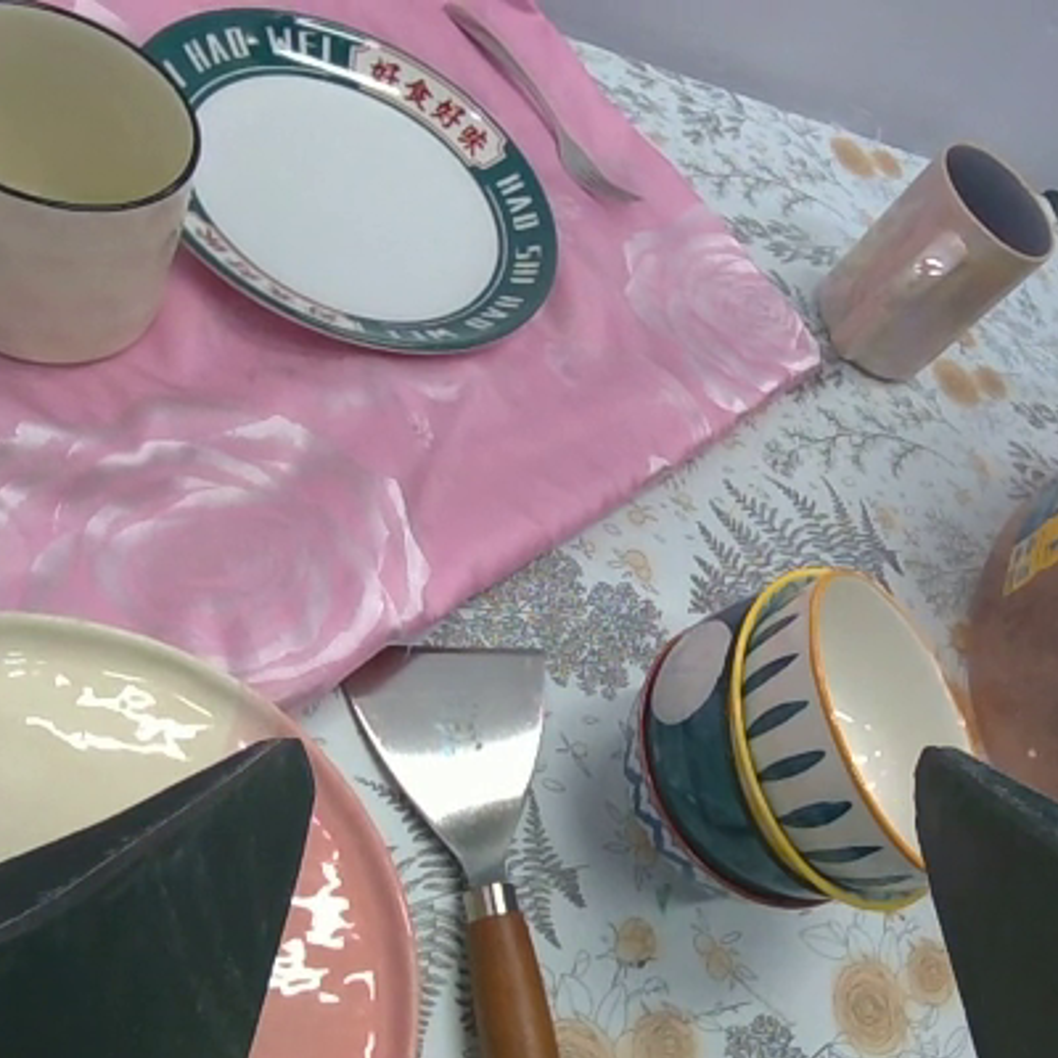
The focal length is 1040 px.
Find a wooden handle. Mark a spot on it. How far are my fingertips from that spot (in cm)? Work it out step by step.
Where the fingertips would meet: pixel (609, 770), depth ≈ 14.9 cm
Wooden handle: pixel (514, 1017), depth ≈ 34.2 cm
Forward = object depth − fingertip depth = 34.2 − 14.9 = 19.3 cm
Right of the fingertips ≈ -3.3 cm
Down from the fingertips ≈ 10.5 cm
Straight-line distance = √(forward² + right² + down²) = √(19.3² + (-3.3)² + 10.5²) = 22.2 cm
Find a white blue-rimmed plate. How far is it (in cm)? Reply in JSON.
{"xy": [366, 199], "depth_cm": 48.5}
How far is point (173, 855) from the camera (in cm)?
10.4
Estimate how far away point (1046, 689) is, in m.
0.507
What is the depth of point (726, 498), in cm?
53.4
